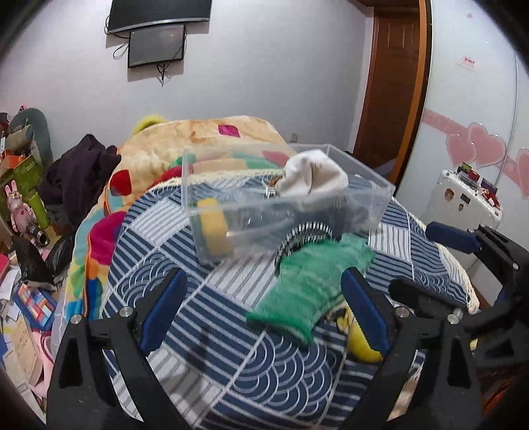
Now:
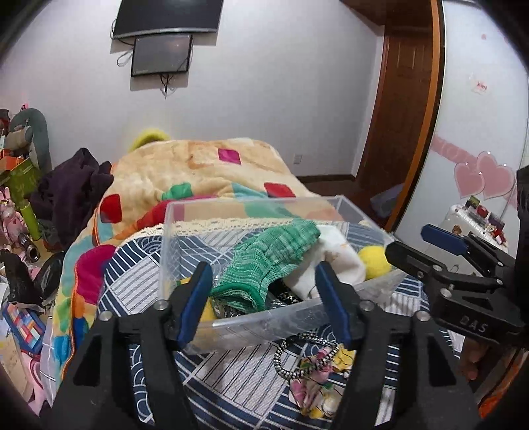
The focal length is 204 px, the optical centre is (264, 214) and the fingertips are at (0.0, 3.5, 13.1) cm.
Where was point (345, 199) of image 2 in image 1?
[333, 147]
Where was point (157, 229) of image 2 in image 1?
[169, 182]
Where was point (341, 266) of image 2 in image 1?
[325, 175]
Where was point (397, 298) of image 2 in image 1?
[386, 228]
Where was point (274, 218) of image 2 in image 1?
[272, 169]
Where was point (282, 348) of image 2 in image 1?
[282, 249]
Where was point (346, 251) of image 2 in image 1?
[328, 163]
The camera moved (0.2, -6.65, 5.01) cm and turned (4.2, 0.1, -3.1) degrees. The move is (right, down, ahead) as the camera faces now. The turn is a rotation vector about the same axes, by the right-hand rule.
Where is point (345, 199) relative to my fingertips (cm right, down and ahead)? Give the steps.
In image 1: (333, 147)
Lens distortion: too large to triangulate
Estimated depth: about 29.5 cm
Right of the camera: about 12.4 cm
Down from the camera: about -2.2 cm
Offset = (right, down, depth) - fingertips = (12.4, -2.2, 29.5) - (0.0, 3.5, 13.1) = (12.4, -5.7, 16.4) cm
Between the fingers? no
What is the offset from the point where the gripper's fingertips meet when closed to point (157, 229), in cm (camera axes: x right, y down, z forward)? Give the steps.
In image 1: (169, 182)
Lens distortion: too large to triangulate
Estimated depth: about 29.5 cm
Right of the camera: about -17.3 cm
Down from the camera: about 2.5 cm
Offset = (right, down, depth) - fingertips = (-17.3, 2.5, 29.5) - (0.0, 3.5, 13.1) = (-17.3, -1.0, 16.4) cm
Between the fingers? no
